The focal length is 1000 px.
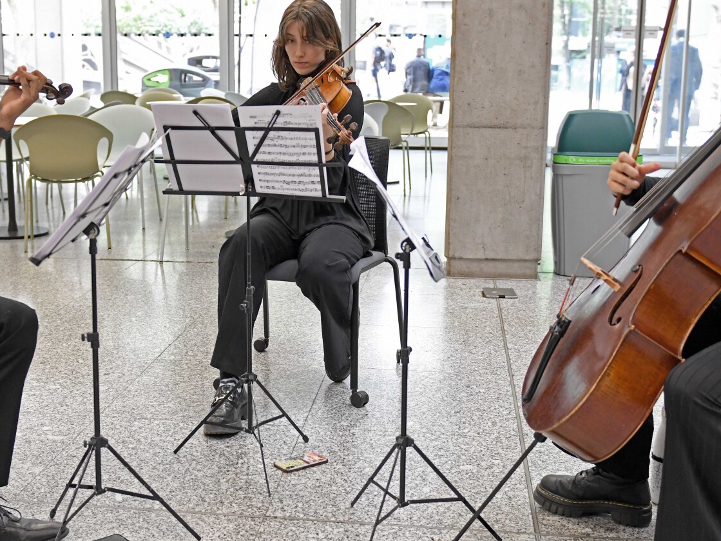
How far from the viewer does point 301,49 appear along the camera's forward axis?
326 cm

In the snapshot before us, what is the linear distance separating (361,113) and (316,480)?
1342 mm

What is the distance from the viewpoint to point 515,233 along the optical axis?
16.7 ft

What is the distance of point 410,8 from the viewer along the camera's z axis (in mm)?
12894

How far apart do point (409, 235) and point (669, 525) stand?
0.80m

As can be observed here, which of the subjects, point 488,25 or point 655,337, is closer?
point 655,337

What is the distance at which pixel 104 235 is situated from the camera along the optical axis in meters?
6.45

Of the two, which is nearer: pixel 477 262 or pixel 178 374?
pixel 178 374

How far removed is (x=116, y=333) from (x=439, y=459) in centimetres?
177

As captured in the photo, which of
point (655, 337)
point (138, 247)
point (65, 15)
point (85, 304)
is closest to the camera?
point (655, 337)

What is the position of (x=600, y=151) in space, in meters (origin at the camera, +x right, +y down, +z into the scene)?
(1.26, -0.63, 5.32)

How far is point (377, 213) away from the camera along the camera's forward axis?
341 centimetres

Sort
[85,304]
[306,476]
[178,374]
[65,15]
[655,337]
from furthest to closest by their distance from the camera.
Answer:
[65,15] → [85,304] → [178,374] → [306,476] → [655,337]

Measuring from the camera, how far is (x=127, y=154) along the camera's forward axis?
2.13 meters

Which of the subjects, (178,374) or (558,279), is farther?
(558,279)

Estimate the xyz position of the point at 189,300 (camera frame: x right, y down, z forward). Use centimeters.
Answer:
(-80, 14, 462)

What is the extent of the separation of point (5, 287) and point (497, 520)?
3.17 metres

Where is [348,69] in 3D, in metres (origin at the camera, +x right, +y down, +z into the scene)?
(-0.04, -0.69, 3.42)

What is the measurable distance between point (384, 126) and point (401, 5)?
506 cm

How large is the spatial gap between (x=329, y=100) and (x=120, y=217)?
417 cm

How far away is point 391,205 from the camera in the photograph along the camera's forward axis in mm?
2222

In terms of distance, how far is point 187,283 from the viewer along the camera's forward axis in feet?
16.3

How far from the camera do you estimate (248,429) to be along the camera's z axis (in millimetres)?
2920
